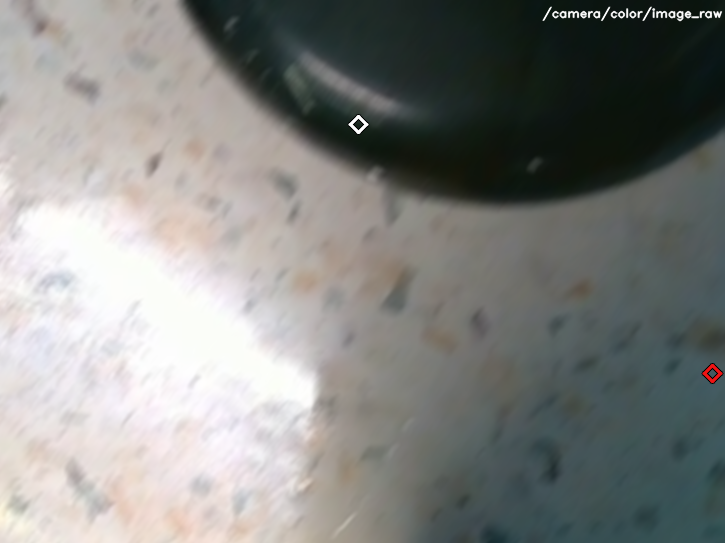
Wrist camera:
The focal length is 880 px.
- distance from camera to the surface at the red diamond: 3 inches
